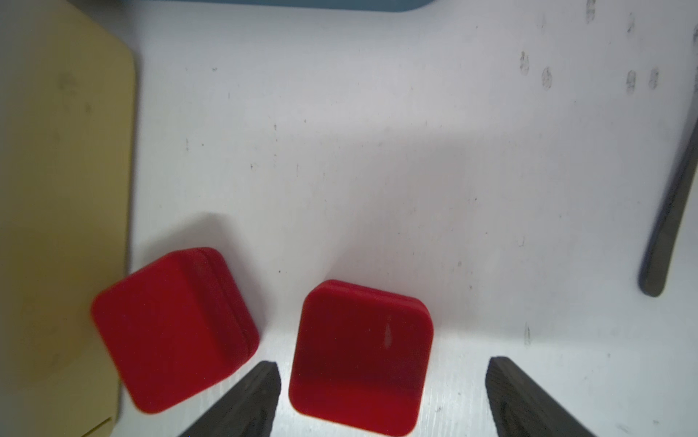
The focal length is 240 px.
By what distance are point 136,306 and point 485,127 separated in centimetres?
18.5

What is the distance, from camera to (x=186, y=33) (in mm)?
131

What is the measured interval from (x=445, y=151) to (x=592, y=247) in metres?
0.089

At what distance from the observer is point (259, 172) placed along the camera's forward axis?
0.133 meters

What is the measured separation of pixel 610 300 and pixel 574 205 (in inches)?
1.98

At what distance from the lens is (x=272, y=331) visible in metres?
0.136

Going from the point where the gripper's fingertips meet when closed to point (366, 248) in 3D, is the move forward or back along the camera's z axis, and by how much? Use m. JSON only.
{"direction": "forward", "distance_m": 0.038}

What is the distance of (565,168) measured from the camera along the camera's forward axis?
0.127 metres

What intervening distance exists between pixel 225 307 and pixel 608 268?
0.641ft

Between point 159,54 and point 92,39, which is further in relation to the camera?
point 159,54

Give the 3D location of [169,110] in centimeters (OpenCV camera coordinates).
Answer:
(-10.7, -6.0, 13.2)

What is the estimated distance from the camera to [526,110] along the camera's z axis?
0.127 m

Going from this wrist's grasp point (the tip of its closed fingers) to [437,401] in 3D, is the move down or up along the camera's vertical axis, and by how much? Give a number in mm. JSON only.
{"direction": "down", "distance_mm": 37}

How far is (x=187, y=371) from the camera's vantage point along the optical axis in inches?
4.31

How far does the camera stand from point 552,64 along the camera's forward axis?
0.126 m

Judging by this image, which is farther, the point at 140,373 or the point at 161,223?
the point at 161,223

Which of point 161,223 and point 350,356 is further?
point 161,223

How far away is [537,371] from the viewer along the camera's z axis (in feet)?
0.426

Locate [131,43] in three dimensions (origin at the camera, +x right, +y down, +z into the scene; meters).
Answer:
(-0.126, -0.092, 0.131)

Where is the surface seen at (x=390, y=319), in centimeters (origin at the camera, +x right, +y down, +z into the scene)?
(1.1, 3.9, 11.1)

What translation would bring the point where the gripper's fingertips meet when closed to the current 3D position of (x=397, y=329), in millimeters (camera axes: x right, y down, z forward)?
(9, -8, 17)

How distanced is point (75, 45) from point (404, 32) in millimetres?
140

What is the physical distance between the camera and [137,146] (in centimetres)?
13.1

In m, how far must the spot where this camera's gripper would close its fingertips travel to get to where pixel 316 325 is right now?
0.034

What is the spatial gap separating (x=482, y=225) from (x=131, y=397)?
183 mm
